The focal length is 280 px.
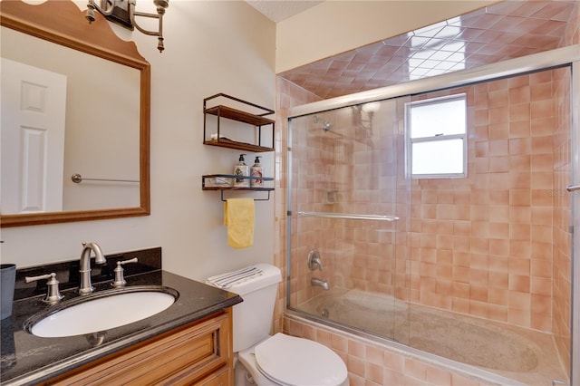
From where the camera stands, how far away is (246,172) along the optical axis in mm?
1711

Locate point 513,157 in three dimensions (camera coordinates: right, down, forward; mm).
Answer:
(1607, -258, 2041)

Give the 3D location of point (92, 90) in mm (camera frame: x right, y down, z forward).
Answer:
(-833, -435, 1199)

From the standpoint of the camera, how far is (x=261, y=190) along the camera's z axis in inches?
71.7

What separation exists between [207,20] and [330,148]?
122 centimetres

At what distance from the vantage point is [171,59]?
146cm

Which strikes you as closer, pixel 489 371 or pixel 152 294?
pixel 152 294

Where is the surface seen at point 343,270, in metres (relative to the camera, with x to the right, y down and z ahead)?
(0.43, 0.63, 2.31)

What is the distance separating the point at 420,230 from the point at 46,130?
2.49 meters

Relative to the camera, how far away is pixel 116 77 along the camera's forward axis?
1262mm

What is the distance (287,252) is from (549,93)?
2.12 metres

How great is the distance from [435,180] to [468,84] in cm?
100

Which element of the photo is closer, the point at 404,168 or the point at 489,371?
the point at 489,371

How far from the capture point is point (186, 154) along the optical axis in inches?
59.6

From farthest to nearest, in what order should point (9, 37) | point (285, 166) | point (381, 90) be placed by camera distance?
1. point (285, 166)
2. point (381, 90)
3. point (9, 37)

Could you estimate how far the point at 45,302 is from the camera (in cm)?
97

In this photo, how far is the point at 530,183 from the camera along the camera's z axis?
198 centimetres

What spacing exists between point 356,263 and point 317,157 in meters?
0.90

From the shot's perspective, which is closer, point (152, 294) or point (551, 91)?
point (152, 294)

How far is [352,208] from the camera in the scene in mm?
2150

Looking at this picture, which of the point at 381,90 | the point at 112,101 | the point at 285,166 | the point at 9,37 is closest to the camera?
the point at 9,37

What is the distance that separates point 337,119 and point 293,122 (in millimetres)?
339

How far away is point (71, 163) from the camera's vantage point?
3.72 ft
